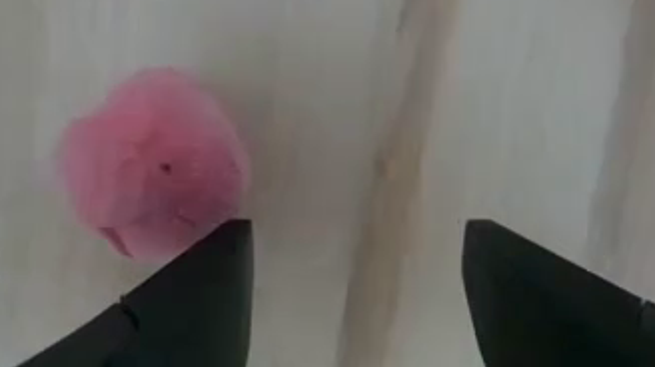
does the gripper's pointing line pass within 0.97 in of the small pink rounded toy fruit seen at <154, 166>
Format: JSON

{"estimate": false}

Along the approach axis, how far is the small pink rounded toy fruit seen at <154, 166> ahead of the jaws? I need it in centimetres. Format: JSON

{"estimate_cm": 0.9}

